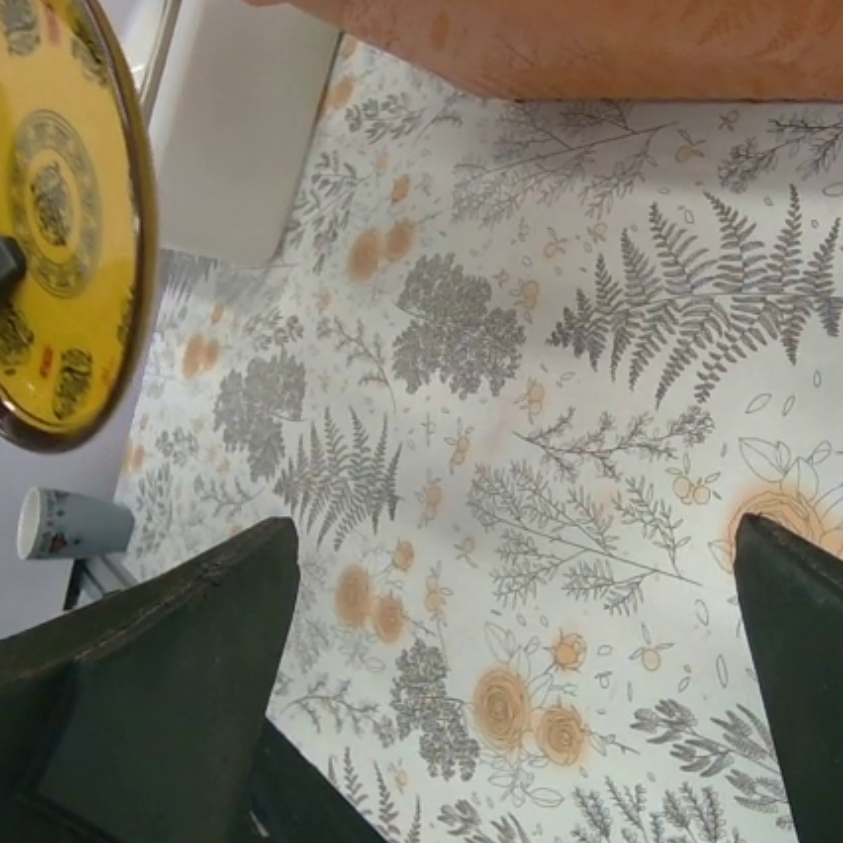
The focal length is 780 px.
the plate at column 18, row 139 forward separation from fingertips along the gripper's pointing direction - 14.1 cm
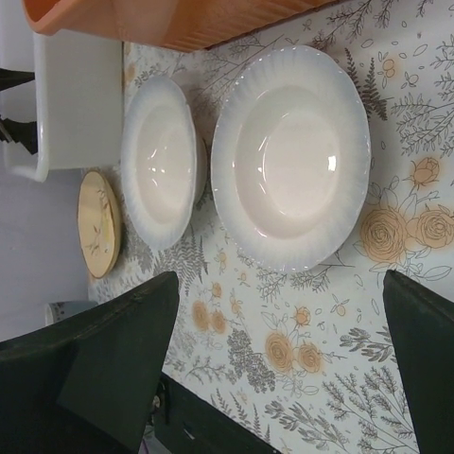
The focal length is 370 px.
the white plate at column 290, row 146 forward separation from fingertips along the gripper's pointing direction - 18.7 cm
